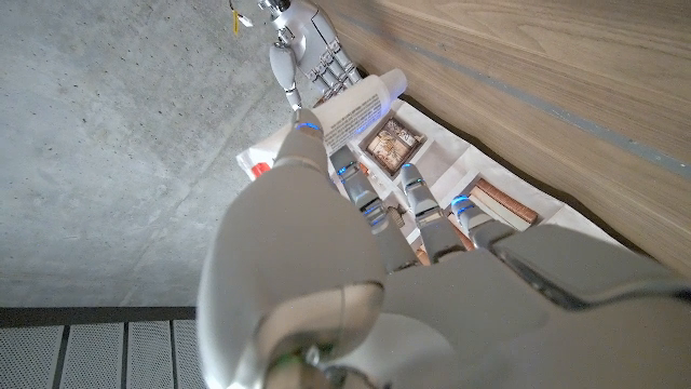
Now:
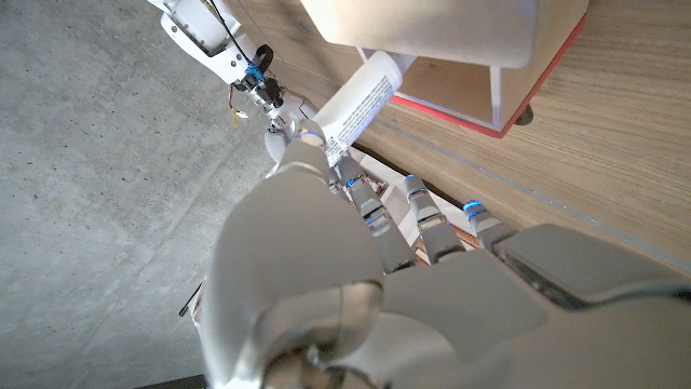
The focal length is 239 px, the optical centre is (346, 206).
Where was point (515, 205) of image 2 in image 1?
[593, 167]
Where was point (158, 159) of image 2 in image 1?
[191, 94]
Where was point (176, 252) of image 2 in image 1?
[210, 191]
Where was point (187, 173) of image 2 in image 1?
[219, 112]
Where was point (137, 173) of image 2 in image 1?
[172, 107]
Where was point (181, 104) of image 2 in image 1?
[213, 34]
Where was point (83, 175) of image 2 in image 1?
[123, 104]
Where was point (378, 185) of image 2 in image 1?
[414, 139]
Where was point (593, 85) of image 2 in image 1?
out of view
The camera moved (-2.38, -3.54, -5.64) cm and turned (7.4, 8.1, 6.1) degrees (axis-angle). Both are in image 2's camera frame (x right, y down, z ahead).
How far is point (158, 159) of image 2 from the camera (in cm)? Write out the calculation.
Same point in image 1: (191, 94)
Lens distortion: small, but non-square pixels can throw off triangulation
Estimated depth: about 81.7 cm
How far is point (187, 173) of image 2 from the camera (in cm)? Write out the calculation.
Same point in image 1: (219, 112)
Lens distortion: small, but non-square pixels can throw off triangulation
Estimated depth: about 90.1 cm
